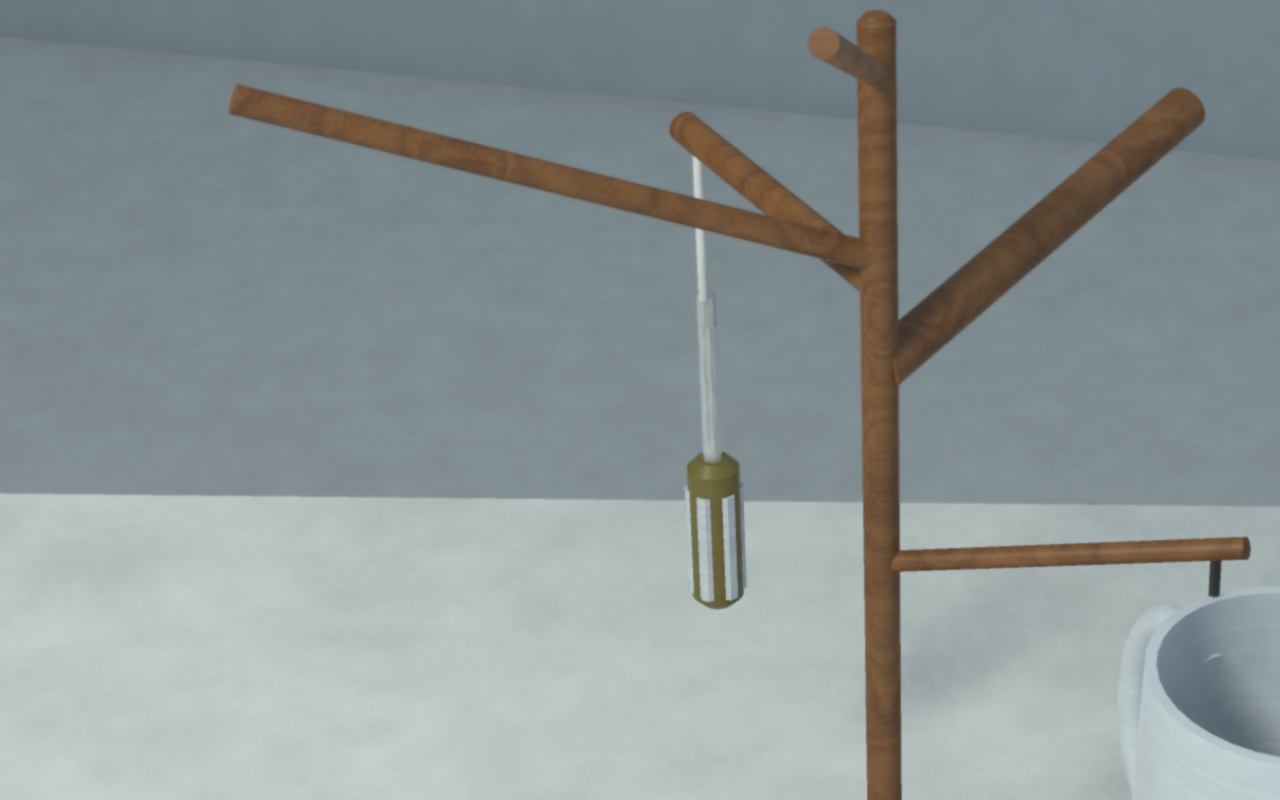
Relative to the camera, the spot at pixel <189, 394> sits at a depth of 3.056 metres.
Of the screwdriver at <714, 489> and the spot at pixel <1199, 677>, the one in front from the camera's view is the spot at pixel <1199, 677>.
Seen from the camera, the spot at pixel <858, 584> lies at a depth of 1.111 metres.
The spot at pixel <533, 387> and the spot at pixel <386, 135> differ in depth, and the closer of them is the spot at pixel <386, 135>.
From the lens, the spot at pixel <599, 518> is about 1.166 metres away.
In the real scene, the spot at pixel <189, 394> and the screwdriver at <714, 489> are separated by 2.217 metres, point to point.
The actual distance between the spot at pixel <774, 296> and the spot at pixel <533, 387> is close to 0.323 metres.
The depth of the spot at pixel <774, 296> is 3.198 metres.
